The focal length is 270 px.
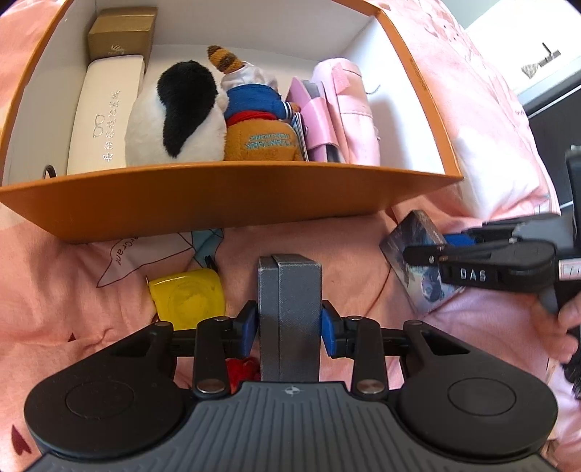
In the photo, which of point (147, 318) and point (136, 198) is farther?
point (147, 318)

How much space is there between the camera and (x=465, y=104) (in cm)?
26.4

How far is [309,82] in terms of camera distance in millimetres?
194

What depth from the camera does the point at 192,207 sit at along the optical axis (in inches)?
5.58

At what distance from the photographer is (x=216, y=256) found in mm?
209

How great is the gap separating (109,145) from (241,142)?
100mm

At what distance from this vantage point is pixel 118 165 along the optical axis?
156mm

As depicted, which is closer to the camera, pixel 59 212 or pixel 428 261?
pixel 59 212

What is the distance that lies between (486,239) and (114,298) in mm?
310

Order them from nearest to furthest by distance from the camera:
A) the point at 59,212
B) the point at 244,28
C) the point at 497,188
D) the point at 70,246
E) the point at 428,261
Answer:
the point at 59,212 < the point at 70,246 < the point at 428,261 < the point at 244,28 < the point at 497,188

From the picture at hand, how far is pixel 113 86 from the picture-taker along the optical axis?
0.16 m

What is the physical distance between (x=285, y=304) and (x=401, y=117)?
0.708ft

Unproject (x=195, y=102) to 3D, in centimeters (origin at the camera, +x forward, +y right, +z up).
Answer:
(12.7, -5.2, 7.6)

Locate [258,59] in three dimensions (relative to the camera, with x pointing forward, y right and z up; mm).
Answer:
(259, -38, 211)

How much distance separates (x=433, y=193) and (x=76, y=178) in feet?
1.07

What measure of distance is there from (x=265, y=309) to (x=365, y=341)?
6.0 centimetres

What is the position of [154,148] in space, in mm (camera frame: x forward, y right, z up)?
(131, -76, 52)

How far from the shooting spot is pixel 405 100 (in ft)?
0.73

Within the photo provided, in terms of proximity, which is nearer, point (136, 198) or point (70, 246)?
point (136, 198)

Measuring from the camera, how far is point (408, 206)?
28.7 cm

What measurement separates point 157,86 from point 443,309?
0.951 ft

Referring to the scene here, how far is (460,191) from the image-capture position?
26.7cm

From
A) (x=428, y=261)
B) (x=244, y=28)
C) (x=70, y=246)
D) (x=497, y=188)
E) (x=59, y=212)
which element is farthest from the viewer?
(x=497, y=188)
